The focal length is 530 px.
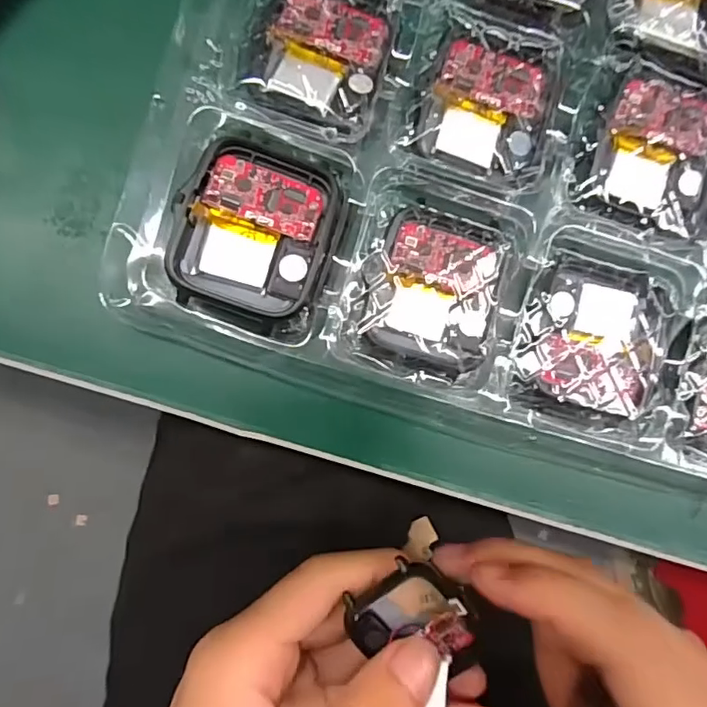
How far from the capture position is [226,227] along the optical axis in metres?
0.139

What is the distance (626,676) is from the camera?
0.488 feet

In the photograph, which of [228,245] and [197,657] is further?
[197,657]

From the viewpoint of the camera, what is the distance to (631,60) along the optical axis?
0.502 ft

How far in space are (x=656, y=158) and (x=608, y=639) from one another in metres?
0.140

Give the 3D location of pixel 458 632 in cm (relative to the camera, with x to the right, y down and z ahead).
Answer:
(3.6, 9.6, 18.5)

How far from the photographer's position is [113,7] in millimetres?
156

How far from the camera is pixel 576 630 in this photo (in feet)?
0.504

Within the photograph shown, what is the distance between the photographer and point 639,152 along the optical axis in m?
0.160

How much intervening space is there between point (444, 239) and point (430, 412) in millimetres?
52

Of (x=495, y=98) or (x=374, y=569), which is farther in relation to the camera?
(x=374, y=569)

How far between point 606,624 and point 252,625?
10.7 cm

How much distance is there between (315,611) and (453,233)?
129 millimetres

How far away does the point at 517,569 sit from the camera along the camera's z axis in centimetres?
16.3

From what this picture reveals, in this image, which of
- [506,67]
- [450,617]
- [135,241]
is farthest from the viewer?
[450,617]

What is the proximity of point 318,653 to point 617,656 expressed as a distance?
10.3 centimetres

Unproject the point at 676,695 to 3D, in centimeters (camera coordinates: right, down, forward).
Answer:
(8.9, 9.4, 14.8)

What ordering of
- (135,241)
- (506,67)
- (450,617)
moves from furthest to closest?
(450,617), (506,67), (135,241)

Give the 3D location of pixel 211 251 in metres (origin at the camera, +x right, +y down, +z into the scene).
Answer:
(-0.037, -0.027, 0.138)

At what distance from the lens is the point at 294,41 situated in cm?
15.3

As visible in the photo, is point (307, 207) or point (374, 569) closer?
point (307, 207)

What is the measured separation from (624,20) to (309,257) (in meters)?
0.113

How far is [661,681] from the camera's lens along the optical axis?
0.488 feet
